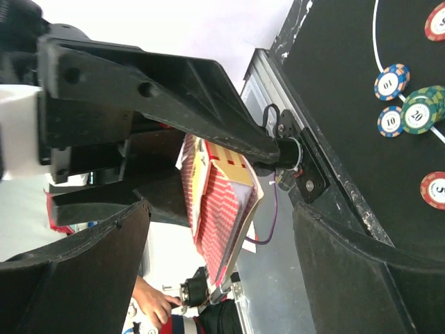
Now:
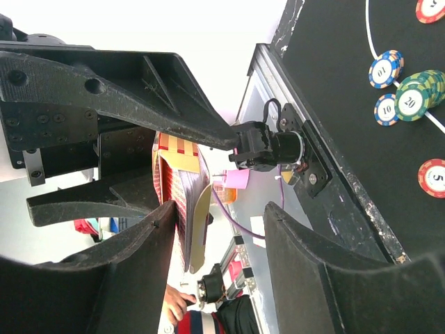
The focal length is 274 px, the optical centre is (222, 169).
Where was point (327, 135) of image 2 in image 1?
[327, 143]
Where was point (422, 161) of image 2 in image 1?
[425, 173]
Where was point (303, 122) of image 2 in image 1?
[301, 129]
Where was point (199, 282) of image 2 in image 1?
[182, 286]
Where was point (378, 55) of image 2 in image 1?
[384, 68]
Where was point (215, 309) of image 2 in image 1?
[197, 314]
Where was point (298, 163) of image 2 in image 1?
[295, 169]
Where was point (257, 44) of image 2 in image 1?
[256, 49]
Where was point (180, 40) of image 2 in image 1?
[180, 39]
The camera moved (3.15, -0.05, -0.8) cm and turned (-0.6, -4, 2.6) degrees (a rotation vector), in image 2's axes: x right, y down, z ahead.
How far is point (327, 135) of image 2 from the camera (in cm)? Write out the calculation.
Match in image 1: (327, 143)
Lens distortion: small
Corrected for the turn = (327, 143) rotated by (0.6, 4, -2.6) degrees = (348, 134)
Shift in x = 348 − 327 = 21 px
Pixels from centre = 348 − 222 = 126 px
Depth = (focal length × move right − pixels from centre × move ahead) ÷ shift = (274 × 3.15 − 126 × (-0.8)) ÷ 21 = (863.1 − (-100.8)) ÷ 21 = 963.9 ÷ 21 = 45.9 cm
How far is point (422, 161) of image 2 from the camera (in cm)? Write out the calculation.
Match in image 1: (425, 173)
Lens distortion: small
Corrected for the turn = (425, 173) rotated by (0.6, 4, -2.6) degrees = (456, 160)
Shift in x = 456 − 422 = 34 px
Pixels from centre = 456 − 222 = 234 px
Depth = (focal length × move right − pixels from centre × move ahead) ÷ shift = (274 × 3.15 − 234 × (-0.8)) ÷ 34 = (863.1 − (-187.2)) ÷ 34 = 1050.3 ÷ 34 = 30.9 cm
